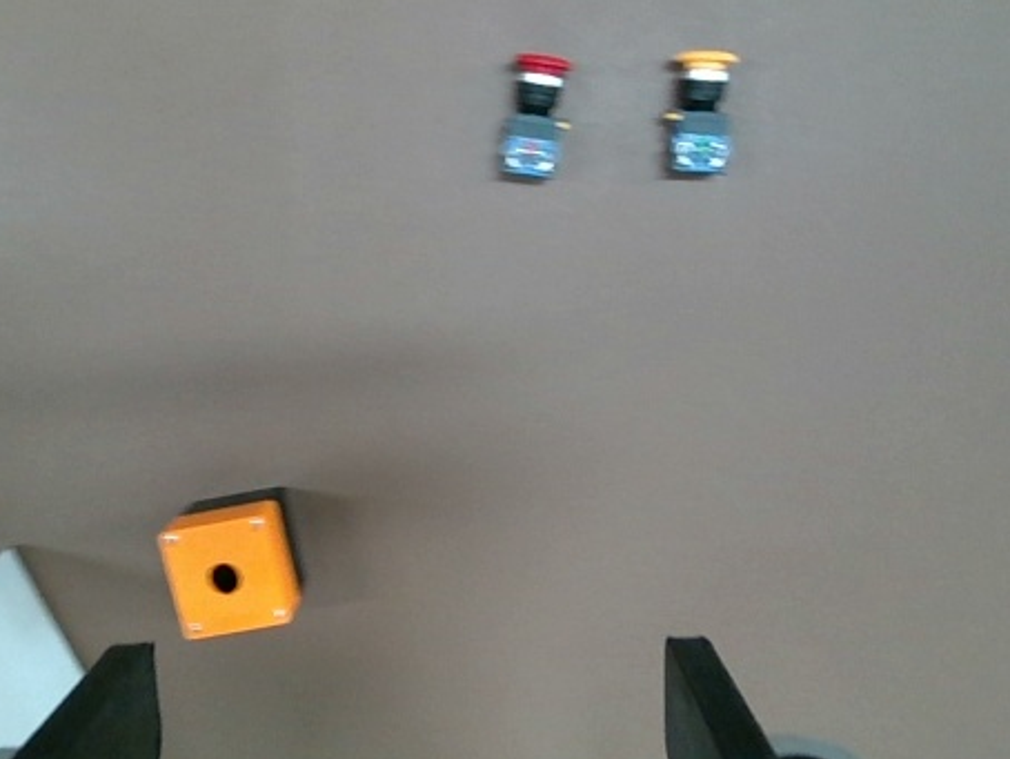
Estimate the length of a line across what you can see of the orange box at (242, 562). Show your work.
Physical size ≈ 8.2 cm
Edges: (167, 577), (291, 553)
Size in pixels = √((291 - 167)² + (577 - 553)²) = 126 px
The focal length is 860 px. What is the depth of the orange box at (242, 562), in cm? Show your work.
Distance from the camera = focal length × physical size / size in pixels = 860 × 8.2 / 126 = 56.0 cm
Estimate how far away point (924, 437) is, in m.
0.613
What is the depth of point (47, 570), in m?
0.640
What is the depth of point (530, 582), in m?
0.635
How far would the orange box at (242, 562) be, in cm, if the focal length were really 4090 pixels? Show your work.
Distance from the camera = focal length × physical size / size in pixels = 4090 × 8.2 / 126 = 266.2 cm
